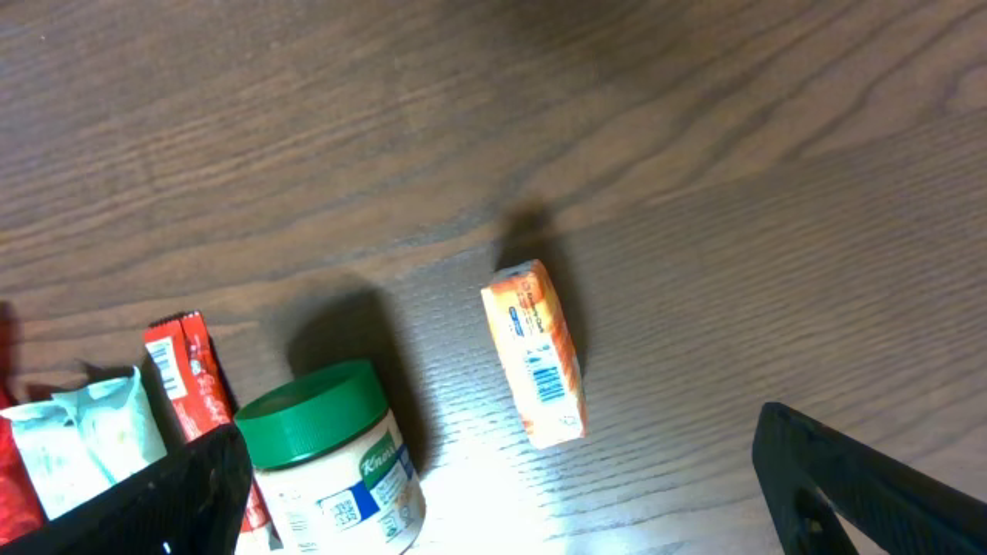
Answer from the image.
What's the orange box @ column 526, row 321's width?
31 mm
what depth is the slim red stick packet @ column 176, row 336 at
269 mm
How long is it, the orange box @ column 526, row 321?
77 mm
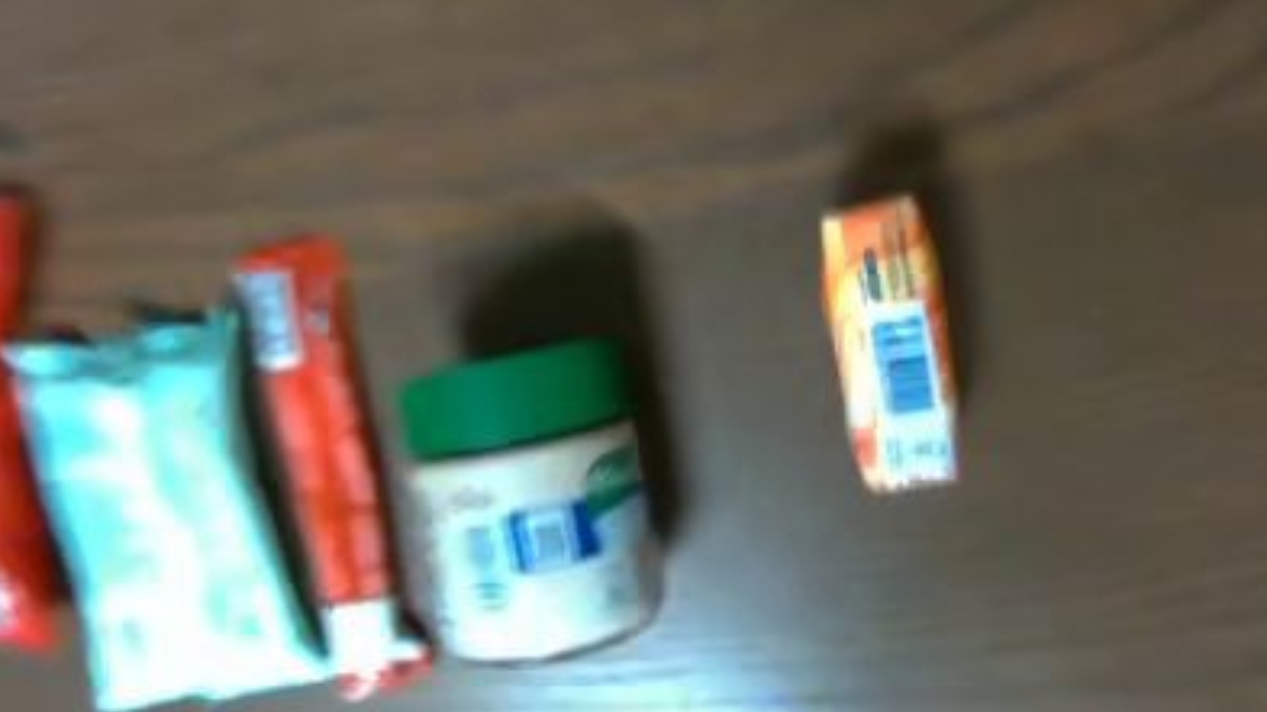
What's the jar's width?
63 mm
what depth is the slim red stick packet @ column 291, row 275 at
347 mm
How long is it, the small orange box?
73 mm
